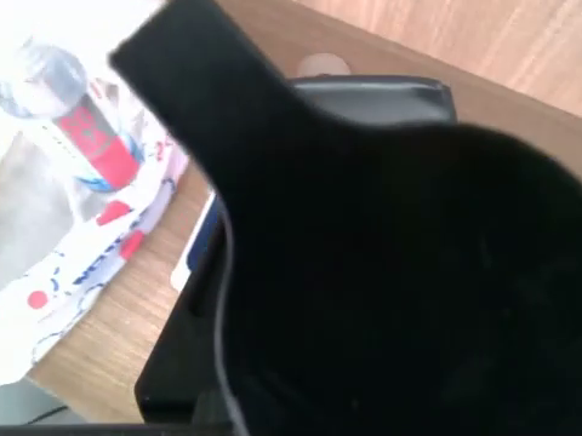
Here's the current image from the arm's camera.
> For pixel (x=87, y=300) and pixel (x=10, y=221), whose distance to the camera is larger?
pixel (x=10, y=221)
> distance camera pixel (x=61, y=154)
about 25.6 cm
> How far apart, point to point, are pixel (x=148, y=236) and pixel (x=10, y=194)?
about 13.9 cm
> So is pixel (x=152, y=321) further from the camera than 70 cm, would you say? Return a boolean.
false
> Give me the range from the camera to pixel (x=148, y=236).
about 36.0 cm
